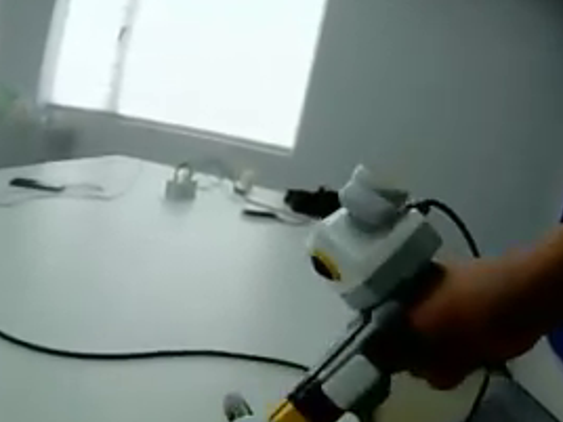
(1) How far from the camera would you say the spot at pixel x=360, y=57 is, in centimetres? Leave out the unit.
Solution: 230.5
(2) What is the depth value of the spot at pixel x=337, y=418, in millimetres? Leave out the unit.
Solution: 244
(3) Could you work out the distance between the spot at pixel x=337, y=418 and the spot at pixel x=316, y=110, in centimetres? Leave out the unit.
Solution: 226.9
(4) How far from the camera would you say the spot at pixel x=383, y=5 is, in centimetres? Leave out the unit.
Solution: 223.1
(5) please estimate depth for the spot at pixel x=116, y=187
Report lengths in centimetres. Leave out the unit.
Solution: 135.8
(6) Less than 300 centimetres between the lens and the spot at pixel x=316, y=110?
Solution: yes
